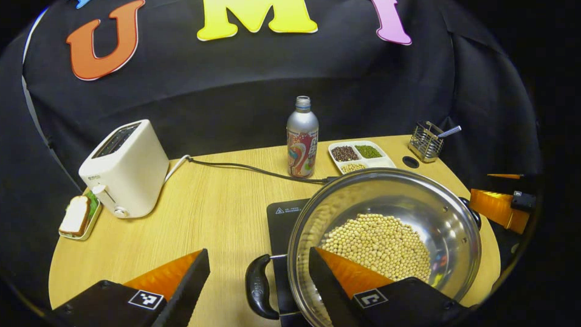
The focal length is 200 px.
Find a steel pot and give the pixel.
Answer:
[421,205]

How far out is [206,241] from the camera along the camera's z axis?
0.952 feet

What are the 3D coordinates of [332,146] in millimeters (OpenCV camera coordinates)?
(110, -52, 504)

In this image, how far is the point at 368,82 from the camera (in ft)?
1.86

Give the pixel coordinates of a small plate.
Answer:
(92,221)

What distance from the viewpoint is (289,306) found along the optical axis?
16.2 centimetres

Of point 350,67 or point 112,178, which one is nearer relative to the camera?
point 112,178

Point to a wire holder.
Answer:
(426, 142)

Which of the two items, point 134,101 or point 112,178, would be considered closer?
point 112,178

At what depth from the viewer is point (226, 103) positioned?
527 mm

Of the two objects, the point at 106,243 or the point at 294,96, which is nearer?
the point at 106,243

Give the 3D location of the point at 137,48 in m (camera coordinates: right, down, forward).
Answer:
(-0.398, -0.375, 0.317)

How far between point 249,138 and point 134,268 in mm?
530

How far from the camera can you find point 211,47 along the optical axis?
0.40m

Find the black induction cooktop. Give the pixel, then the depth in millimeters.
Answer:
(280, 217), 285 millimeters

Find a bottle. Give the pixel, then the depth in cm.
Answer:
(302, 139), 35.7 cm

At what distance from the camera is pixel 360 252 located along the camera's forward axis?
0.733 feet

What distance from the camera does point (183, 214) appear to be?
1.097 feet

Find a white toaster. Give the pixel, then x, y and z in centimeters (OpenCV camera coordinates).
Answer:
(124,168), at (-29.3, 0.6, 25.5)

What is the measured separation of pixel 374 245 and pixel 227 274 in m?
0.22

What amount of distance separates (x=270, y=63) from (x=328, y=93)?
21.4 centimetres

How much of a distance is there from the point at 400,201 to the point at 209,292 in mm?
327

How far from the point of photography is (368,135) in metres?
0.69
